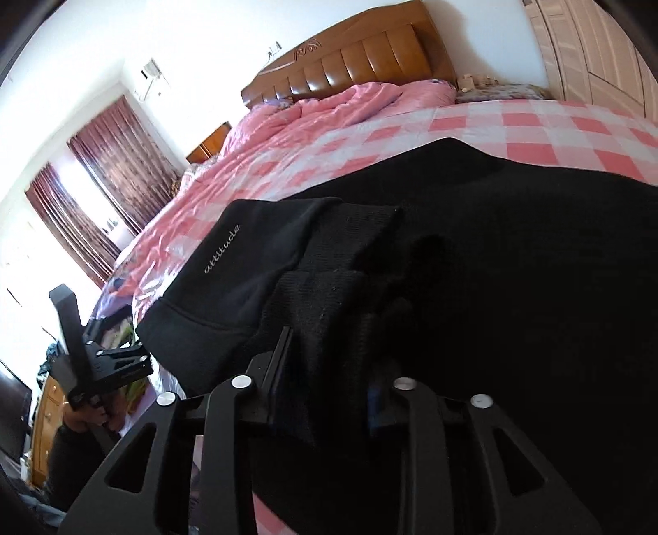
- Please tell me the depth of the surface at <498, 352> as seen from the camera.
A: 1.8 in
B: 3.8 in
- B
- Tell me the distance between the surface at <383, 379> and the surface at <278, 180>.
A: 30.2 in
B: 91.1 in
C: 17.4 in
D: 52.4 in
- C
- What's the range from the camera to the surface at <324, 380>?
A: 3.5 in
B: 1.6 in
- A
